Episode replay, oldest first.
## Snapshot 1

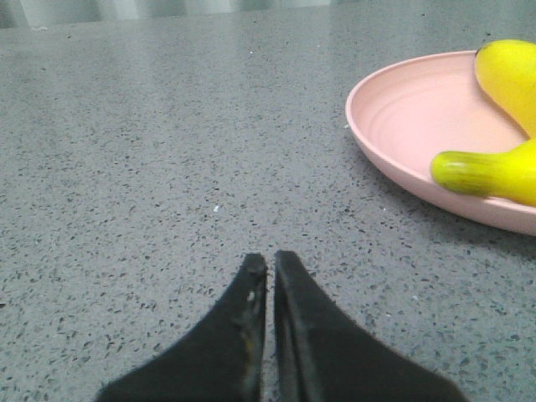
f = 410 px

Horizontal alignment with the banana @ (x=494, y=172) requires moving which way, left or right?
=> right
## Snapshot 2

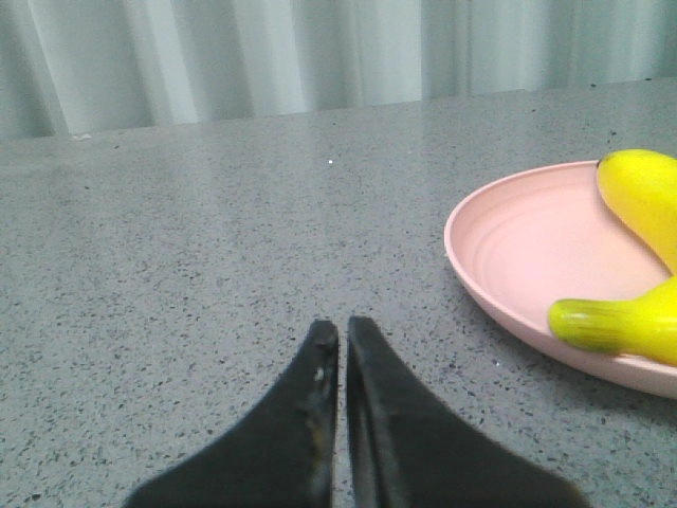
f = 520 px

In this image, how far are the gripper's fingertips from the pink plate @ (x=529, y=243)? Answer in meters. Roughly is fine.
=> approx. 0.21 metres
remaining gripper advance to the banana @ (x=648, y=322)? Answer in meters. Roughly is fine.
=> approx. 0.05 metres
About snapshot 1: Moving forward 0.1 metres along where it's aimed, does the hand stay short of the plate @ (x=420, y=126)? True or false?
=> true
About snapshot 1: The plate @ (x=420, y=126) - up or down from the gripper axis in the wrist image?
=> up
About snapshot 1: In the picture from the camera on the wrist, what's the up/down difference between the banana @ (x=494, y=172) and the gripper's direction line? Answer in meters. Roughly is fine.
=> up: 0.02 metres
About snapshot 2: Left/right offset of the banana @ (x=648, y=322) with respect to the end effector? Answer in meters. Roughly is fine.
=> right: 0.10 metres
